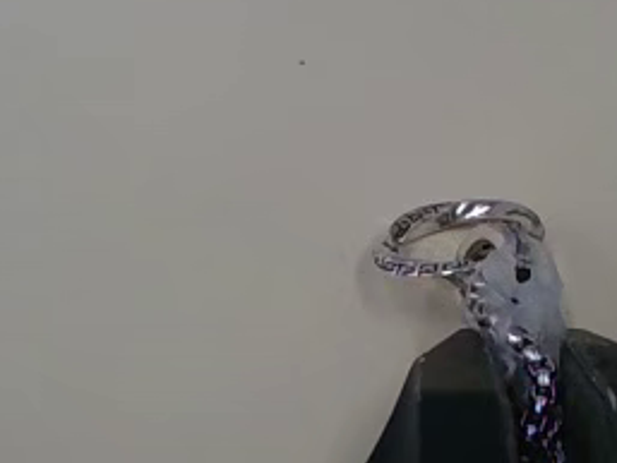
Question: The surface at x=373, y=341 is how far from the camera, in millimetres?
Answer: ~111 millimetres

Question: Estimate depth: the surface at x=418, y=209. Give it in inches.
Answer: ~4.7 inches

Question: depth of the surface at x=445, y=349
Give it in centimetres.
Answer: ~8.6 centimetres

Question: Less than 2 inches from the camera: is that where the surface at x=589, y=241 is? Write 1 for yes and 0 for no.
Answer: 0

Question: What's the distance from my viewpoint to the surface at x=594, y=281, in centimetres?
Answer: ~11.2 centimetres

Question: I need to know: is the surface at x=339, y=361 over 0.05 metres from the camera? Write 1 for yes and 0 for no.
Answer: 1

